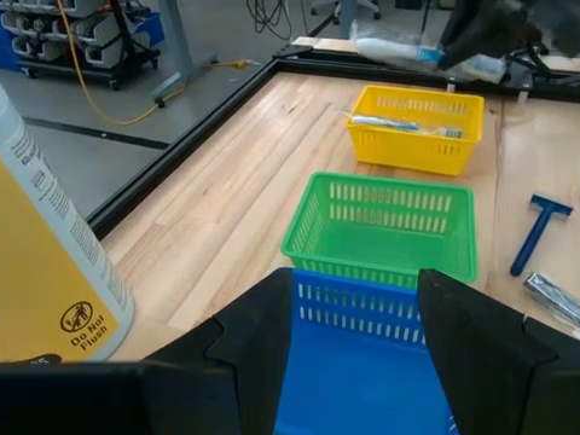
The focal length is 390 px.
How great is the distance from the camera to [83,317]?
0.964 feet

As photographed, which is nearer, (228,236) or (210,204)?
(228,236)

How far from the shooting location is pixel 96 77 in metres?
2.840

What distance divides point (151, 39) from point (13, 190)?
326.8cm

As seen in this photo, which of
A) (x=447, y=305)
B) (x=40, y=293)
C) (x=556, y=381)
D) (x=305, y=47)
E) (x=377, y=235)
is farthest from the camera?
(x=305, y=47)

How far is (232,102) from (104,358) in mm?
423

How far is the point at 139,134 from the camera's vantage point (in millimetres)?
2329

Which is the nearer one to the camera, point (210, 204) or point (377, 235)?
point (377, 235)

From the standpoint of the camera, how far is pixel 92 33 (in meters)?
2.578

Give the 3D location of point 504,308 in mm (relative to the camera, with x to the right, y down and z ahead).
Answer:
(43, 18, 75)

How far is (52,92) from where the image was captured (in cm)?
288.9

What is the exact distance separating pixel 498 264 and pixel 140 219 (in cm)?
37.9

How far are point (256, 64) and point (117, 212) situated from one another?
266.2 cm

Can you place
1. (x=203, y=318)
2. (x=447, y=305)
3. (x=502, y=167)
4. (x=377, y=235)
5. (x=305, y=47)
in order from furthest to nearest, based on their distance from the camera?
(x=305, y=47) → (x=502, y=167) → (x=377, y=235) → (x=203, y=318) → (x=447, y=305)

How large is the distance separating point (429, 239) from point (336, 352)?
153 millimetres

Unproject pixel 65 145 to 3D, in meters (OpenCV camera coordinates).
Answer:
(-1.266, -0.407, 2.320)

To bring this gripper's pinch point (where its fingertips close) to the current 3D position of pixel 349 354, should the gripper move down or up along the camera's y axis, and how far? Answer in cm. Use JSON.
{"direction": "down", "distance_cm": 8.6}

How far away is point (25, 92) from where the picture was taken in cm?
292.8

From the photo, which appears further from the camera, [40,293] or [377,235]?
[377,235]

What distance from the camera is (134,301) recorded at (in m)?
0.367

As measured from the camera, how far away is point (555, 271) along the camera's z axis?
1.104 ft

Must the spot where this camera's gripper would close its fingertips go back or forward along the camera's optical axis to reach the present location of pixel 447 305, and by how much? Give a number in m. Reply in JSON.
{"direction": "back", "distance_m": 0.025}

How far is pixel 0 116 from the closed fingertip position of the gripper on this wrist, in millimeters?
221

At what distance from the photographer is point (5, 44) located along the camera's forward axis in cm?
306.1

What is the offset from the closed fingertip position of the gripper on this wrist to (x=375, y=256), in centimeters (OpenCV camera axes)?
(6.3, 1.8, 26.3)

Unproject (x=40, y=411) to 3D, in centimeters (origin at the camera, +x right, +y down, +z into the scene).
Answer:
(-2.3, 1.8, 3.8)

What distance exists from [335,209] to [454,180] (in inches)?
6.17
